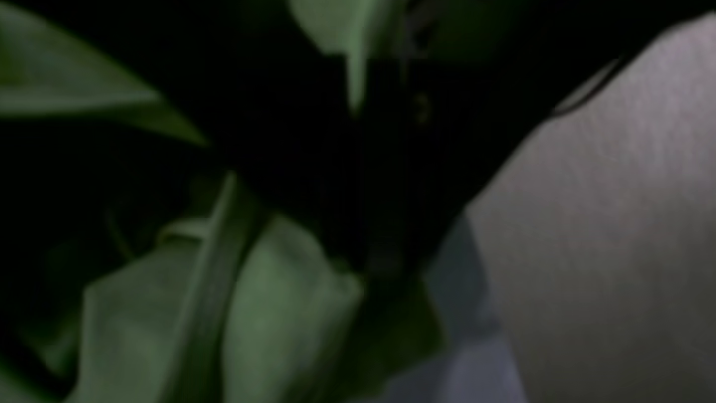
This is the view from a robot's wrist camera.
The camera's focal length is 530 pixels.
For the log: distance between pixel (56, 286) and pixel (672, 173) in cm?
107.6 centimetres
How much distance separates the camera from pixel (581, 290) in cm?
101.1 centimetres
From where the camera stands, is pixel (672, 173) or pixel (56, 286) closer?
Pixel (56, 286)
Say the depth of pixel (694, 127). I need it in cm.
98.9 centimetres
What's the distance to pixel (662, 78) from the camera position in cm?
96.5 centimetres
Measure how far pixel (662, 78) and pixel (694, 127) are from each other. I need it in cm.
11.6 centimetres
